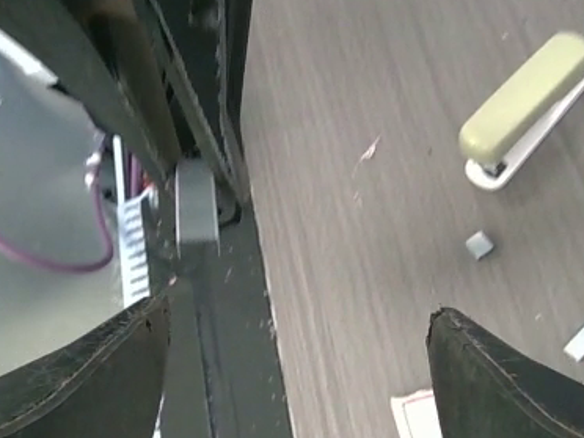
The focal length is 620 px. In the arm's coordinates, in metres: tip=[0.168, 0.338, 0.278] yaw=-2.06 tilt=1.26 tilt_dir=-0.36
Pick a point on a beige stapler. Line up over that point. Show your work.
Beige stapler: at (526, 112)
Going straight down, the gripper lands at: (466, 409)
Gap right in the image ~ 0.058 m
Gap up in the image ~ 0.163 m
Image right, in the arm's axes = (cos(yaw), sin(yaw)) = (cos(-2.06), sin(-2.06)) = (-0.470, -0.883)
Image up, in the arm's axes = (-sin(yaw), cos(yaw)) = (0.883, -0.470)
Move = gap right * image right + gap up * image up = 0.058 * (-0.470, -0.883) + 0.163 * (0.883, -0.470) = (0.117, -0.128) m
New position = tip + move = (0.168, 0.338) + (0.117, -0.128) = (0.285, 0.210) m
Length of the move = sqrt(0.117**2 + (-0.128)**2) = 0.173 m
Lined up already (within 0.02 m)? 0.173 >= 0.02, so no
